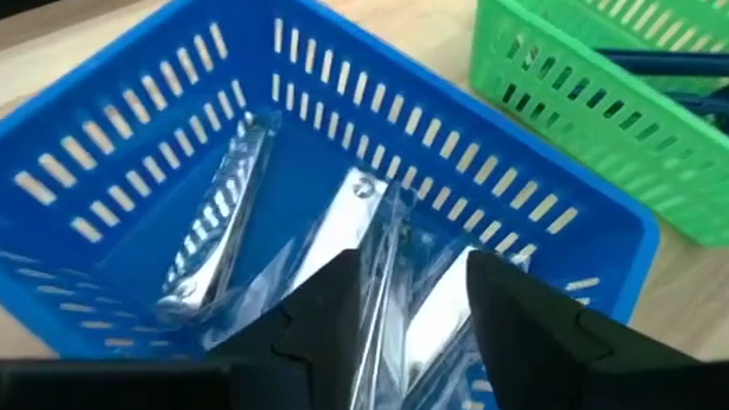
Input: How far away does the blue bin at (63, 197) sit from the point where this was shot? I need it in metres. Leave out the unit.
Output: 0.129
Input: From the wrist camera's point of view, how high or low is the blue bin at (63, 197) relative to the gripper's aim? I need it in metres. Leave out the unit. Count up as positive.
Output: 0.011
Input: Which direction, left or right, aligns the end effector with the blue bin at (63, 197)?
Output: left
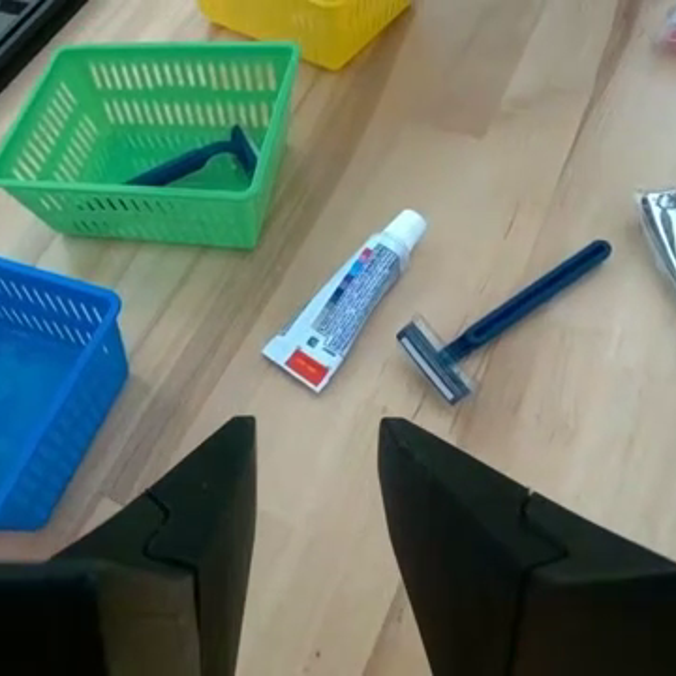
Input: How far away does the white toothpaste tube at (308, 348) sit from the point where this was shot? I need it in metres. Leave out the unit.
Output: 0.290
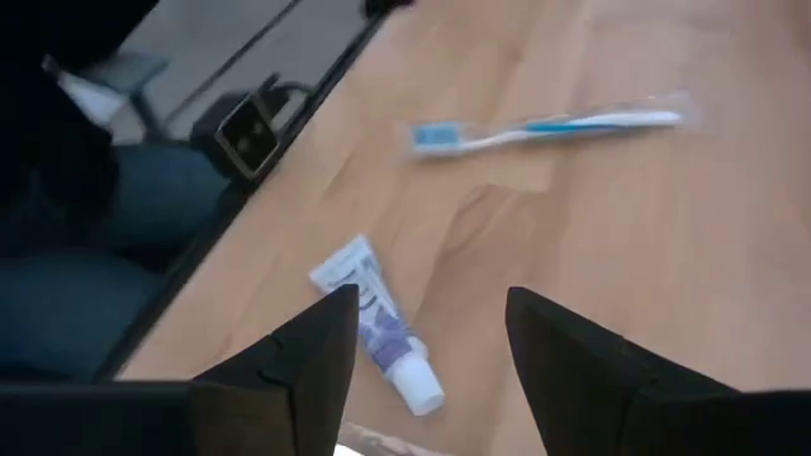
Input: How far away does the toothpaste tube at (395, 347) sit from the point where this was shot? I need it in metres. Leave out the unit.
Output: 0.174
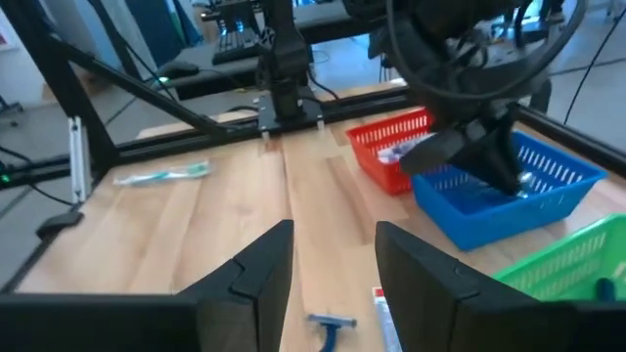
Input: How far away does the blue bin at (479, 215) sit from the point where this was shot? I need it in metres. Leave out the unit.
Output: 0.281
